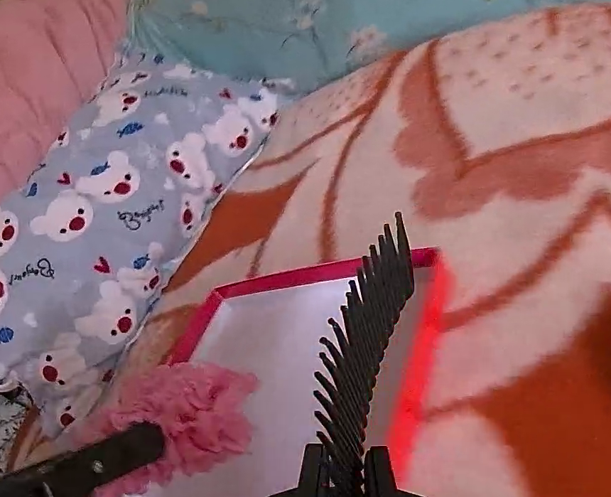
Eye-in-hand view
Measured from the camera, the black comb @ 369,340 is 127 mm away.
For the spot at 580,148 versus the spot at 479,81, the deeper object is the spot at 479,81.
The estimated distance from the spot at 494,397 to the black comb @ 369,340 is 109 mm.
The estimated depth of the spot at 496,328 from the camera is 223 mm.
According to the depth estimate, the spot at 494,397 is 193 mm from the camera.
